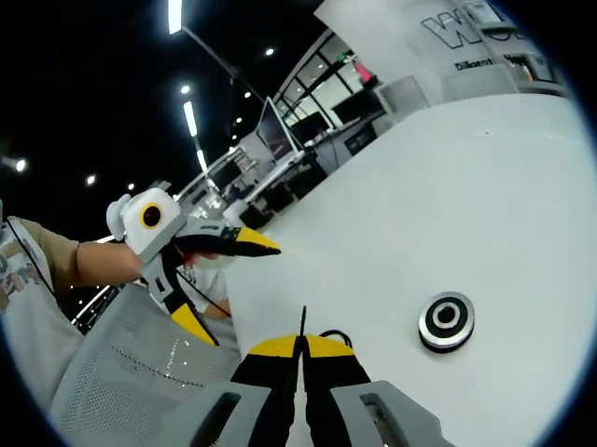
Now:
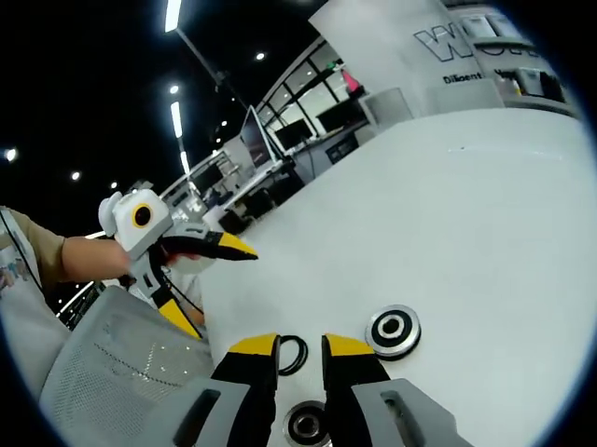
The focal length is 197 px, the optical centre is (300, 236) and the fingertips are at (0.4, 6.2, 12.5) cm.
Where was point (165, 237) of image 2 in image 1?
[178, 236]
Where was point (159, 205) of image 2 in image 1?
[170, 204]
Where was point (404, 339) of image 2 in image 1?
[460, 330]
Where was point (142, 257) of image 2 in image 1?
[154, 259]
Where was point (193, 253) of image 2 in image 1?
[210, 252]
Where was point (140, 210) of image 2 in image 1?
[148, 211]
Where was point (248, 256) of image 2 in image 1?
[270, 251]
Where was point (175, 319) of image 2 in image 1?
[188, 325]
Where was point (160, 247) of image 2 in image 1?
[174, 247]
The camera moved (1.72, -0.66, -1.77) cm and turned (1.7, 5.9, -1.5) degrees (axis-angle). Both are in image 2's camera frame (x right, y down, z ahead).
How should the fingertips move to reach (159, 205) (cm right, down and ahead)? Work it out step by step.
Match in image 1: (170, 204)
Lens distortion: too large to triangulate
Depth ≈ 18.4 cm
Right of the camera ≈ -16.3 cm
Down from the camera ≈ -3.7 cm
Offset = (right, down, depth) - fingertips = (-16.3, -3.7, 18.4) - (0.4, 6.2, 12.5) = (-16.7, -9.9, 5.9) cm
Between the fingers? no
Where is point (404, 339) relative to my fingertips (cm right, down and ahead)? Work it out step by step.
Match in image 1: (460, 330)
Lens distortion: too large to triangulate
Depth ≈ 10.8 cm
Right of the camera ≈ 7.1 cm
Down from the camera ≈ 7.0 cm
Offset = (right, down, depth) - fingertips = (7.1, 7.0, 10.8) - (0.4, 6.2, 12.5) = (6.7, 0.8, -1.7) cm
Between the fingers? no
